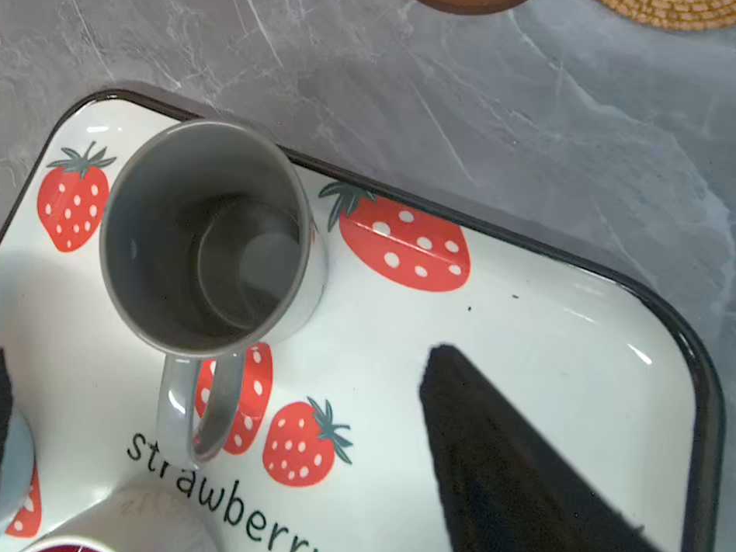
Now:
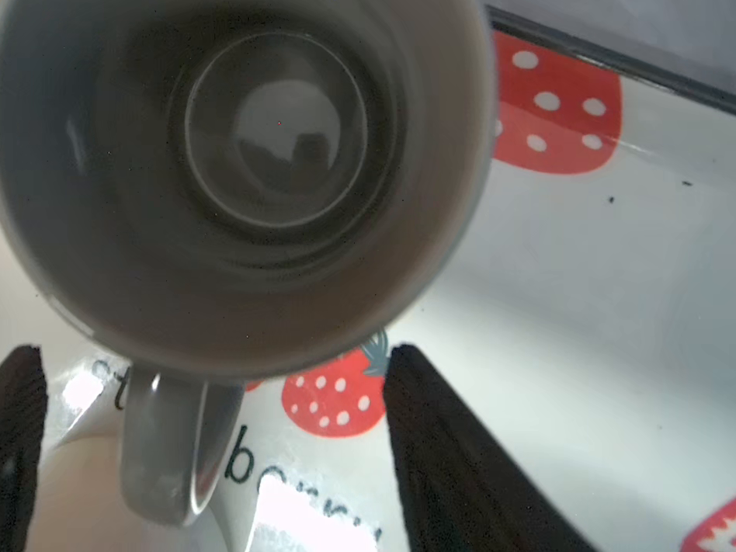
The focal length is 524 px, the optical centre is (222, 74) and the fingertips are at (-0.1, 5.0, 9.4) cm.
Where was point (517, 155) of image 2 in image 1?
[409, 279]
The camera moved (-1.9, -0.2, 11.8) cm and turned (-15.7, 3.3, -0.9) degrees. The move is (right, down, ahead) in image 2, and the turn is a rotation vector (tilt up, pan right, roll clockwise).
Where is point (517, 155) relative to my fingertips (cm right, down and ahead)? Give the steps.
Same point in image 1: (409, 279)
Lens distortion: small
With the camera's turn undone = (409, 279) rotated by (15.7, -3.3, 0.9) degrees = (363, 126)
Disparity in x = 363 - 517 = -154 px
Pixels from centre = 363 - 222 = 141 px
Depth = (focal length · move right - pixels from centre · move ahead) / disparity = (524 · (-1.9) - 141 · 11.8) / (-154) = (-995.6 - 1663.8) / (-154) = -2659.4 / (-154) = 17.3 cm
Right of the camera ≈ 9.8 cm
Down from the camera ≈ 2.5 cm
From the fingertips = (right, down, depth) - fingertips = (9.8, 2.5, 17.3) - (-0.1, 5.0, 9.4) = (9.9, -2.5, 7.9) cm
Between the fingers? no
